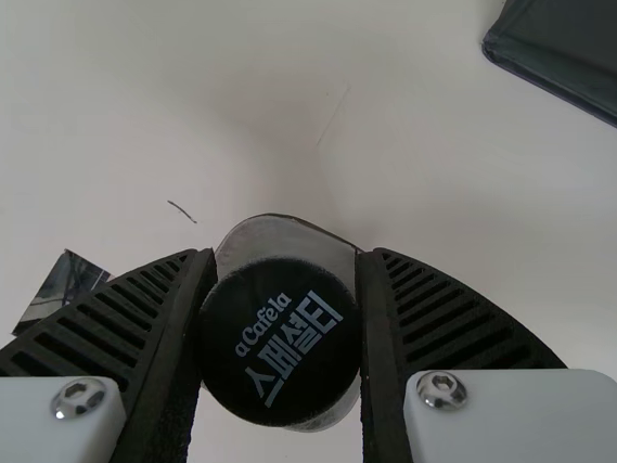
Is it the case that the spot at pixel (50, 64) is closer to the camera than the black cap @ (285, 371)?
No
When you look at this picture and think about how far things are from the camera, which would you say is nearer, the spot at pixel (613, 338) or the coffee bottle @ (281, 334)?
coffee bottle @ (281, 334)
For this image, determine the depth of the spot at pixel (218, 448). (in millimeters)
248
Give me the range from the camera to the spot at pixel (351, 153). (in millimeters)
265
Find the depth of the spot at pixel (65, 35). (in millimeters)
272
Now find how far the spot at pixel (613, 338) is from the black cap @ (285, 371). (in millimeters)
255
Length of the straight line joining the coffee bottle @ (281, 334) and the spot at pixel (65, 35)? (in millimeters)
276
